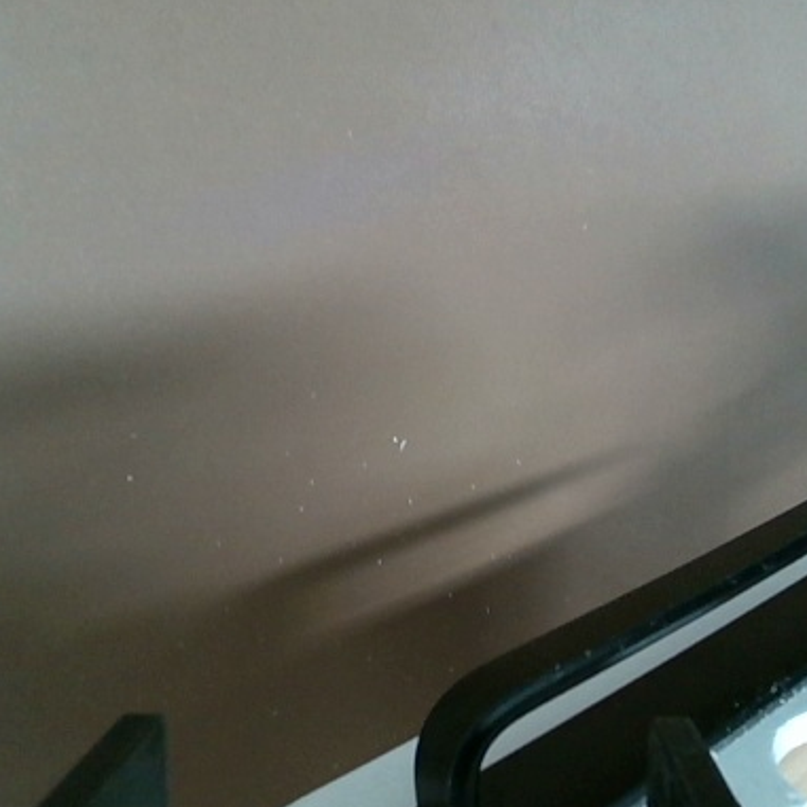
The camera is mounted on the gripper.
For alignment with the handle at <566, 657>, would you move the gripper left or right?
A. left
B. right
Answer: B
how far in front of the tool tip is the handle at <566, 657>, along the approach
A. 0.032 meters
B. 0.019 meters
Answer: A
